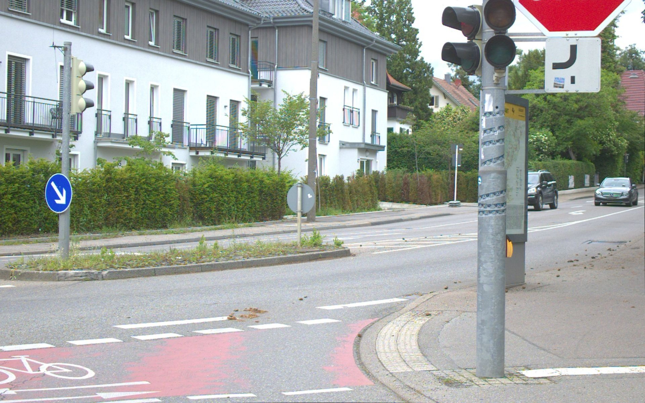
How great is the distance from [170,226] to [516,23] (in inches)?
1048

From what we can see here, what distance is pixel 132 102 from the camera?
44.2 meters

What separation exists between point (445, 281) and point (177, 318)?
19.1 feet

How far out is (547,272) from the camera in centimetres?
1937

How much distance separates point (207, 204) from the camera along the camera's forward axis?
36.1 m

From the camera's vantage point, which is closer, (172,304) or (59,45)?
(172,304)

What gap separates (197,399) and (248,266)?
11.1 meters

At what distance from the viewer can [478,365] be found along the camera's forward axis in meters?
9.66

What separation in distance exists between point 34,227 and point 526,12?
2346cm

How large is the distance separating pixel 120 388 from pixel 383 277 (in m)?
9.81

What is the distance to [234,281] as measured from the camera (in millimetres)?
16959

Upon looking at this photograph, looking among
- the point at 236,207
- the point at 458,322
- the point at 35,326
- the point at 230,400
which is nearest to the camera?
the point at 230,400

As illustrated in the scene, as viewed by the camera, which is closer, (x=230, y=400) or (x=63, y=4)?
(x=230, y=400)

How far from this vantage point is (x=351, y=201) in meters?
47.3

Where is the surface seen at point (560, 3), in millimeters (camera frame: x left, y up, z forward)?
(-1847, 1481, 8840)

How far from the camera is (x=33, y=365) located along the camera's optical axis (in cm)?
938

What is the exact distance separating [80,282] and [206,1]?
3358 centimetres

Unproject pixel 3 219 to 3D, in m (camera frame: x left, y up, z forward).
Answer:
(8.11, -0.56, 29.49)

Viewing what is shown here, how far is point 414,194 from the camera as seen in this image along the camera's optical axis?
187 feet

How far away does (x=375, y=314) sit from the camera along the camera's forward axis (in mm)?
13375

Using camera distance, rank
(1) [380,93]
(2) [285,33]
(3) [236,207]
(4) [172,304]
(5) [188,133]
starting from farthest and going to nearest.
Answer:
(1) [380,93] > (2) [285,33] > (5) [188,133] > (3) [236,207] > (4) [172,304]

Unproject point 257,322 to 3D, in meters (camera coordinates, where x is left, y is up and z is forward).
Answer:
(0.68, -1.34, 12.41)
